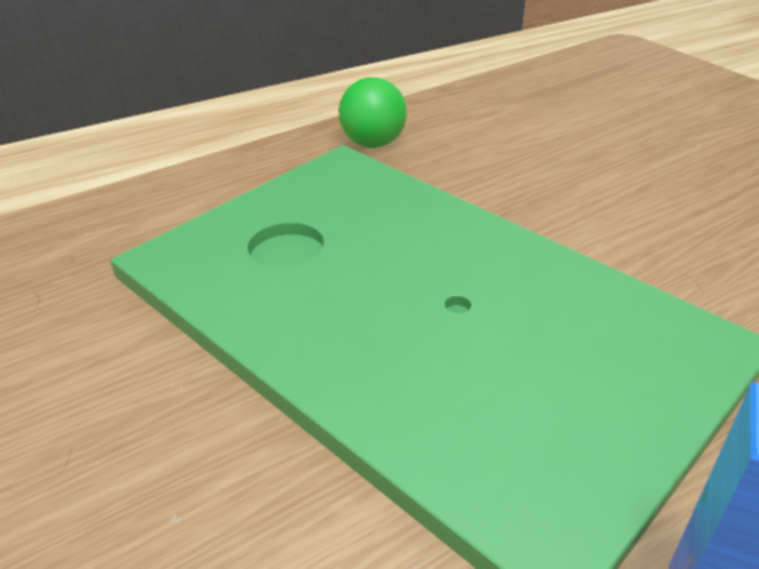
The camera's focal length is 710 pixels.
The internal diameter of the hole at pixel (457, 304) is 0.9 centimetres.
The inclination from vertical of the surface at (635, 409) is 90 degrees.
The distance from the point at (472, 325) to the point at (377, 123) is 13.7 centimetres.
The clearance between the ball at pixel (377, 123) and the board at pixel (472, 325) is 0.7 centimetres.
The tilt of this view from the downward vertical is 51 degrees.
